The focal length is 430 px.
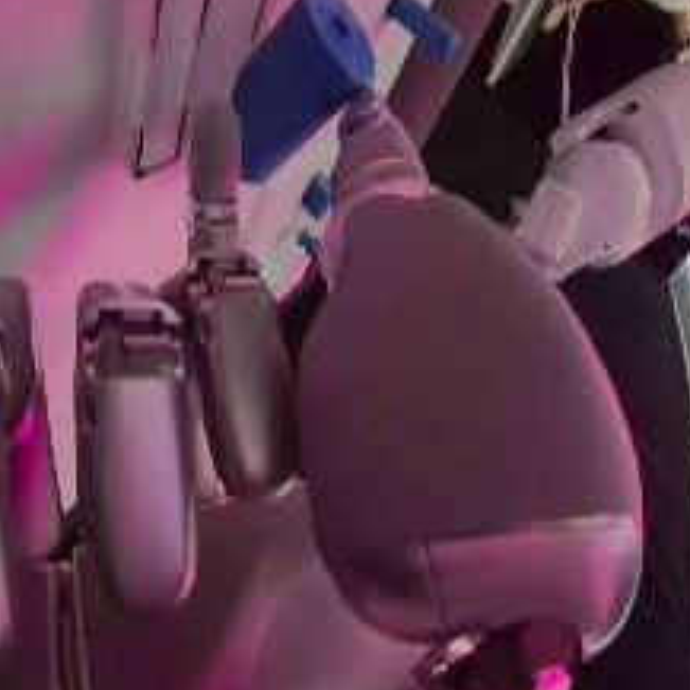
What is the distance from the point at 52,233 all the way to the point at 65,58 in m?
0.050

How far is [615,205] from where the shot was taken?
0.987 feet

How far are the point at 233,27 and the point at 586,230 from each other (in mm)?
301

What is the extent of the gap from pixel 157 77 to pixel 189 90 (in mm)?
16

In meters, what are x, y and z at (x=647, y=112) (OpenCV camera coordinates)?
(0.282, -0.153, 0.314)

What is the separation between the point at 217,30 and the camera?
0.349ft

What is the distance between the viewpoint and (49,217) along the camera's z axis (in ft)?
0.356

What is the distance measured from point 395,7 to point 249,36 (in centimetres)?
12.9

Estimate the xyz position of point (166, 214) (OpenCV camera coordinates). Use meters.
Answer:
(-0.075, -0.042, 0.165)

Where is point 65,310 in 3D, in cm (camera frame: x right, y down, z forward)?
(-10.8, -0.7, 14.3)

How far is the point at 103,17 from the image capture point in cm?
8.3

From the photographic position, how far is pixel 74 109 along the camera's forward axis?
9.3 cm

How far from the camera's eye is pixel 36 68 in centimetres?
7.5

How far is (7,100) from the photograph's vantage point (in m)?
0.073

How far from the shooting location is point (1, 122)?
0.075m

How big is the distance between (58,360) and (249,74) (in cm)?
12.4

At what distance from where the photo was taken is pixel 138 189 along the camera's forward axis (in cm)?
13.9
